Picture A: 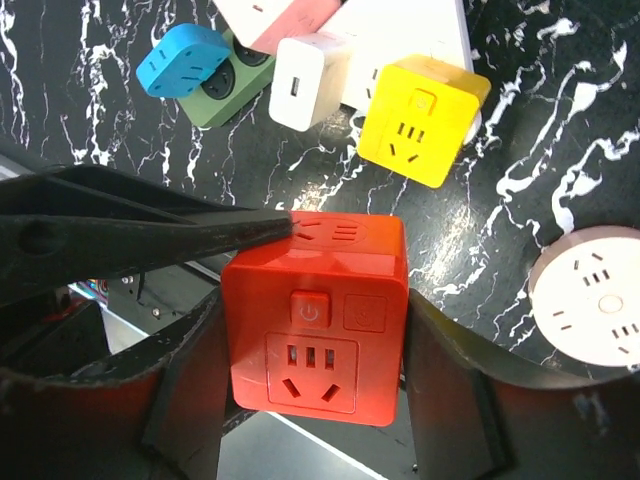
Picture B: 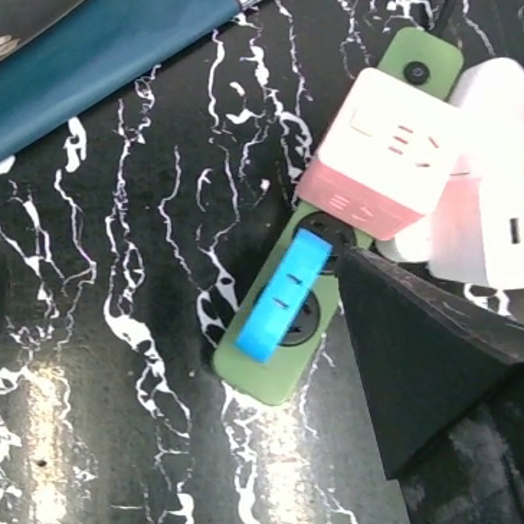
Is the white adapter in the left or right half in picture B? right
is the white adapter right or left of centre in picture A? right
